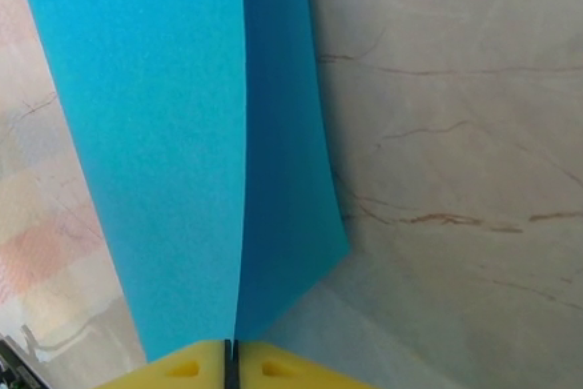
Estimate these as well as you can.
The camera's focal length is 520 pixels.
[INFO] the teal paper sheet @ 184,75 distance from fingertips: 2.2 inches
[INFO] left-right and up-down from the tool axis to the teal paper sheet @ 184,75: left: 0.4 inches, up: 1.7 inches
